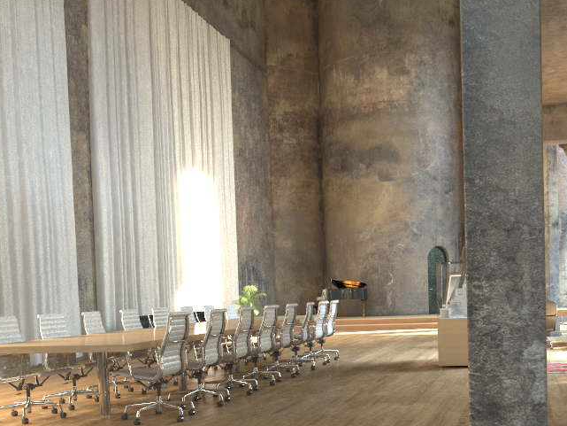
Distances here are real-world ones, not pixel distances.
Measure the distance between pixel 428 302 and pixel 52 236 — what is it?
48.0 feet

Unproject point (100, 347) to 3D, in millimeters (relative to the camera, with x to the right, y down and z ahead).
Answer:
(-1611, 1181, 6852)

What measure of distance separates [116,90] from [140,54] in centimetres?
164

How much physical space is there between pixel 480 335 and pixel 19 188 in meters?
11.0

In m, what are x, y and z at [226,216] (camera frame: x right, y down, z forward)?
(-1.62, 0.13, 22.75)

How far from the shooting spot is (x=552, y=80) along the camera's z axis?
10466 millimetres

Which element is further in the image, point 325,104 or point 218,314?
point 325,104

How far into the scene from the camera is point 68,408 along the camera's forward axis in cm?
832

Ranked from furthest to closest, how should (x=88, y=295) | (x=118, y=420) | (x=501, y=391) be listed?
(x=88, y=295) > (x=118, y=420) > (x=501, y=391)

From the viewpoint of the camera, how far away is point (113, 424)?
23.3ft

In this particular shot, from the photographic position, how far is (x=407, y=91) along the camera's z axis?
2635 cm

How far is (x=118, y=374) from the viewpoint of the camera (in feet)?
23.6

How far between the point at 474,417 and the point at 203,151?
1768cm

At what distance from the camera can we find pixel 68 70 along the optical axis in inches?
628

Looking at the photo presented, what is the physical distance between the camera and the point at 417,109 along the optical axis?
26335 millimetres

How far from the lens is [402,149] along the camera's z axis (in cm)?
2615

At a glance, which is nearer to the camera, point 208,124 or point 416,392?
point 416,392

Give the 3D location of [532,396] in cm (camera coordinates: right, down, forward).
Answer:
(143, 104, 431)

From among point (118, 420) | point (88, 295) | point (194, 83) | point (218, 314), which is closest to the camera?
point (118, 420)

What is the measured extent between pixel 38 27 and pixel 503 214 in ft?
39.9

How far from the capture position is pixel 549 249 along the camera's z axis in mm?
17360

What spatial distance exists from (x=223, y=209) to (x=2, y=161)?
9612mm

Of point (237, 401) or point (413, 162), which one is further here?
point (413, 162)
